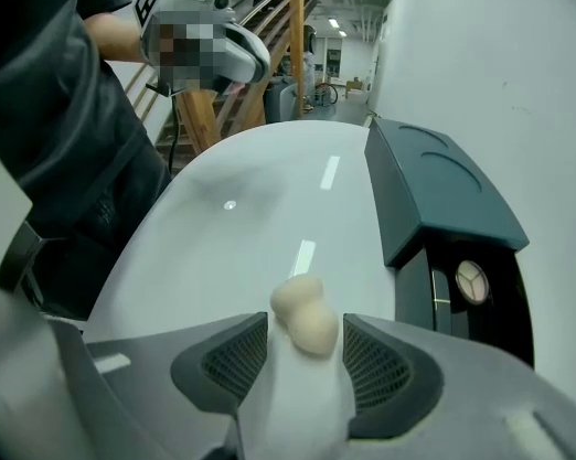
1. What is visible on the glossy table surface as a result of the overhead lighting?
Bright white reflections
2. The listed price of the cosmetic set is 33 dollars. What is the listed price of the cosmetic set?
33 dollars
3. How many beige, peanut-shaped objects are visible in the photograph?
One
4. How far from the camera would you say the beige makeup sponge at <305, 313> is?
10.7cm
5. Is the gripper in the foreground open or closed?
The gripper is open, with a gap between its two fingers.
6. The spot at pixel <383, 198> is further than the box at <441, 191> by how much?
6.1cm
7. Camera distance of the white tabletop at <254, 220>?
20.2cm
